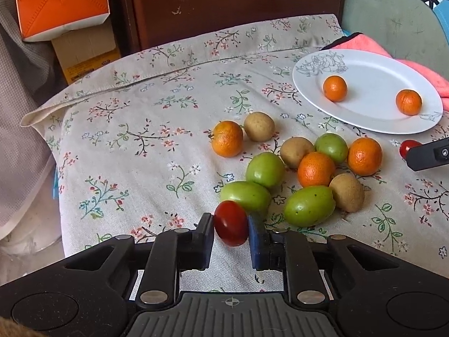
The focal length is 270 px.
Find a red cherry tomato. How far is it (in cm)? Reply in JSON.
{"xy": [232, 223], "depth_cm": 14.1}
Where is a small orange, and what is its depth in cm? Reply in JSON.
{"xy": [317, 167], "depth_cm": 18.8}
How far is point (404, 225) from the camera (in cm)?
17.3
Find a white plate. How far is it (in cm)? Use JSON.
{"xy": [375, 78], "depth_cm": 32.6}
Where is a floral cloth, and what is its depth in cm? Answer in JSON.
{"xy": [128, 133], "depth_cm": 26.5}
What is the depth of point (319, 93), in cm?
29.6
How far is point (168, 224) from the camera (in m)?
0.187
